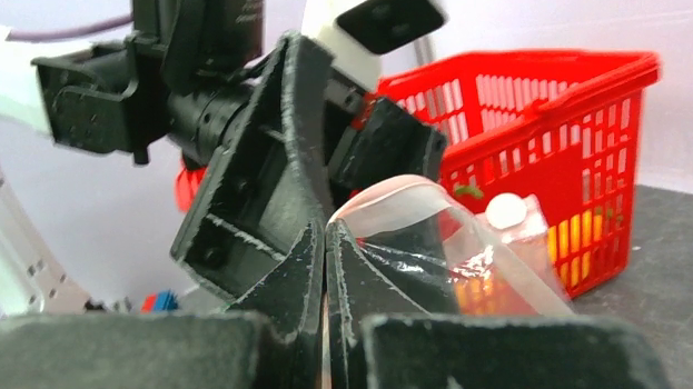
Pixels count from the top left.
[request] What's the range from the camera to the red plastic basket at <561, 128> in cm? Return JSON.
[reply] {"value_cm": 41.7}
